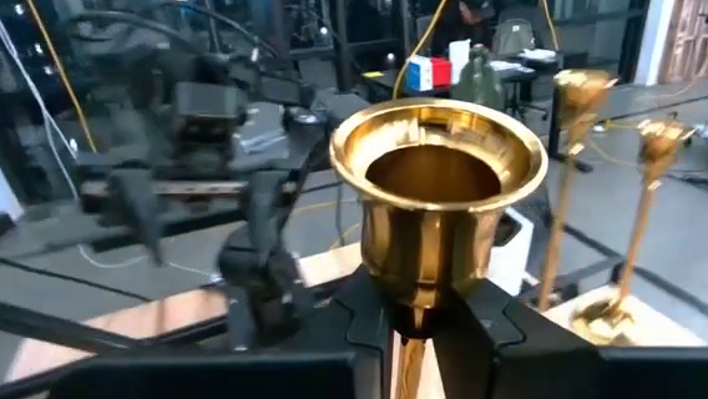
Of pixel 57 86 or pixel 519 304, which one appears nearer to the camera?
pixel 519 304

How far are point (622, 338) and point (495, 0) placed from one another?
3.768m

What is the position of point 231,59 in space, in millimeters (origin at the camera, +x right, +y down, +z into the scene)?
(-130, -149, 436)

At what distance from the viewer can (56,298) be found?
2251mm

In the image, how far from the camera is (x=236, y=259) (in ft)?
1.743

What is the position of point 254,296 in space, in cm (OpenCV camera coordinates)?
(-13.8, 13.5, 57.4)

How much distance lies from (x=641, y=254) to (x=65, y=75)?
12.421ft

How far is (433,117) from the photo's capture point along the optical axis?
0.091 metres

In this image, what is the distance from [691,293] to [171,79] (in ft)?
7.740

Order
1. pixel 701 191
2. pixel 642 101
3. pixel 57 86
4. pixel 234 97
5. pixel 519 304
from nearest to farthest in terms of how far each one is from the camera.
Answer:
pixel 519 304 → pixel 234 97 → pixel 701 191 → pixel 57 86 → pixel 642 101

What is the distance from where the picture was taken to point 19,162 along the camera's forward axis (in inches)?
117.18

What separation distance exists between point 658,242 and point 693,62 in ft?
12.800

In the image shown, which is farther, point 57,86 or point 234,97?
point 57,86

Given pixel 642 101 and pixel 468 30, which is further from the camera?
pixel 642 101

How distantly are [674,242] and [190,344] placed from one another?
262.3 centimetres

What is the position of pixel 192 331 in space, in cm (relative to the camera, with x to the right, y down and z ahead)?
(-23.6, 19.3, 60.6)

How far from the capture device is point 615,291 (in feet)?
1.324

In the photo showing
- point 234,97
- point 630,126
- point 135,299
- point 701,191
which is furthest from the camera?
point 630,126

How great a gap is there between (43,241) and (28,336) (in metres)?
2.890

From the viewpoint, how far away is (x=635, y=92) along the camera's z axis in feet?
15.784

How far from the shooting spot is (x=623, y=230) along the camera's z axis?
233.9cm

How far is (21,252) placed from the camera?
8.896 feet

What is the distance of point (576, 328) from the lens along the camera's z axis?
0.364 m
